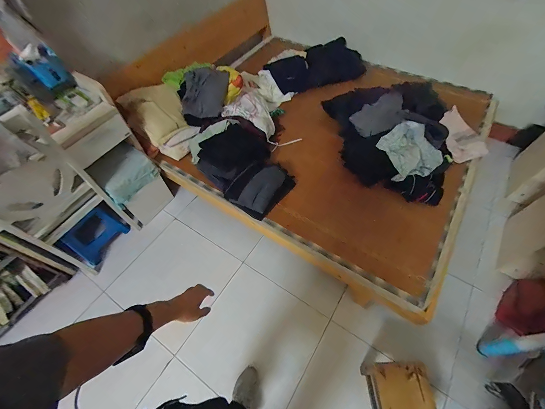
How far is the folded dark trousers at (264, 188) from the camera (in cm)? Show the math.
Endpoints: (281, 165), (239, 208)
Physical size ≈ 33.3 cm
Apparent size = √((281 − 239)² + (208 − 165)²) = 60 px
Focal length ≈ 250 px
Depth = focal length × physical size / apparent size = 250 × 33.3 / 60 = 138.8 cm
